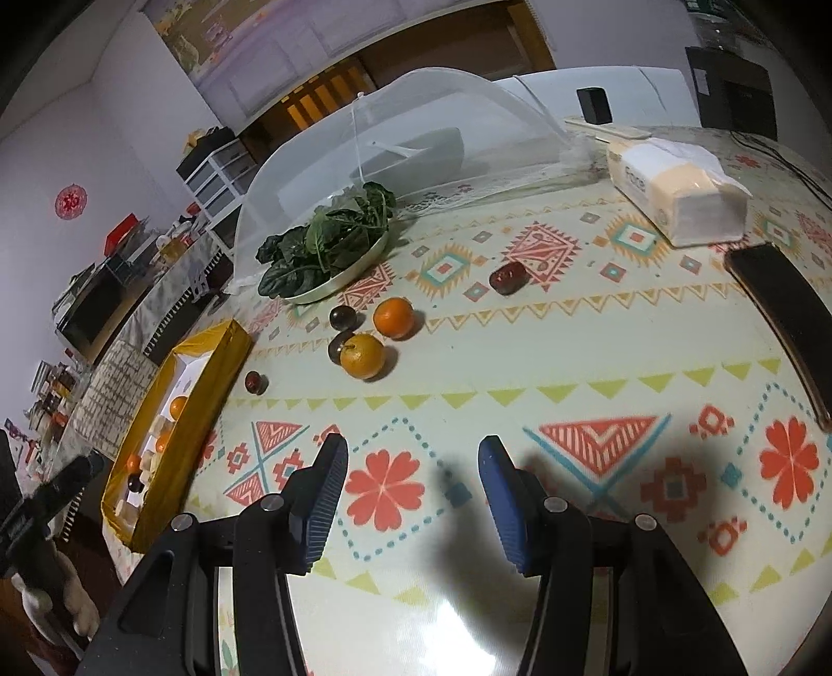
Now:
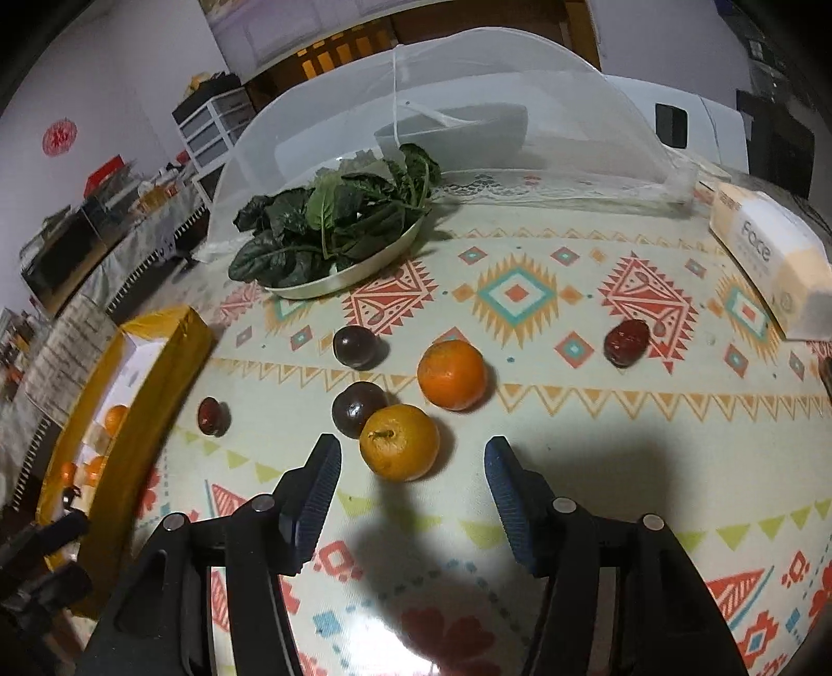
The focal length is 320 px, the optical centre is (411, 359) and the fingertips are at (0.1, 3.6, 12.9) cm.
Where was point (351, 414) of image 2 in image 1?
[338, 350]
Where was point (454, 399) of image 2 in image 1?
[392, 328]
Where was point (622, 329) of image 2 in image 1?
[500, 270]
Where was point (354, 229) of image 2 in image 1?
[336, 248]
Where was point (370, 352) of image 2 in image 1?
[352, 319]
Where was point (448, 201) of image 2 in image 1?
[409, 217]
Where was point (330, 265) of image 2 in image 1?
[328, 276]
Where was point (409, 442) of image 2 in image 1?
[364, 350]
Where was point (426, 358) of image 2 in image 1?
[376, 310]
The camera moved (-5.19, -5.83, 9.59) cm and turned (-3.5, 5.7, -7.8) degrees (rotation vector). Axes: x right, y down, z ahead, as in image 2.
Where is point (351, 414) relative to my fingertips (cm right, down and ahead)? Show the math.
Match in image 1: (338, 350)
Lens distortion: small
Corrected for the turn = (338, 350) rotated by (3.5, -5.7, 7.8) degrees = (307, 318)
Shift in y = 318 − 414 = -96 px
Pixels from centre = 318 − 359 = -41 px
Depth = (focal length × move down − pixels from centre × move ahead) / shift = (320 × (-5.83) − (-41) × 9.59) / (-96) = (-1865.6 − (-393.19)) / (-96) = -1472.41 / (-96) = 15.3 cm
Right of the camera = (x − centre x) × depth / focal length = (351 − 411) × 15.3 / 320 = -2.9 cm
Down from the camera = (y − centre y) × depth / focal length = (414 − 359) × 15.3 / 320 = 2.6 cm
From the fingertips = (right, down, depth) − fingertips = (-2.9, 2.6, 15.3) − (0.1, 3.6, 12.9) = (-3.0, -1.0, 2.4) cm
If I closed now, would that point be between the fingertips? no
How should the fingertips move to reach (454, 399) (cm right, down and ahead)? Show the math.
Match in image 1: (392, 328)
Lens distortion: small
Corrected for the turn = (392, 328) rotated by (3.5, -5.7, 7.8) degrees = (365, 303)
Shift in y = 303 − 399 = -96 px
Pixels from centre = 303 − 359 = -56 px
Depth = (focal length × move down − pixels from centre × move ahead) / shift = (320 × (-5.83) − (-56) × 9.59) / (-96) = (-1865.6 − (-537.04)) / (-96) = -1328.56 / (-96) = 13.8 cm
Right of the camera = (x − centre x) × depth / focal length = (454 − 411) × 13.8 / 320 = 1.9 cm
Down from the camera = (y − centre y) × depth / focal length = (399 − 359) × 13.8 / 320 = 1.7 cm
From the fingertips = (right, down, depth) − fingertips = (1.9, 1.7, 13.8) − (0.1, 3.6, 12.9) = (1.8, -1.9, 0.9) cm
If I closed now, would that point be between the fingertips? maybe
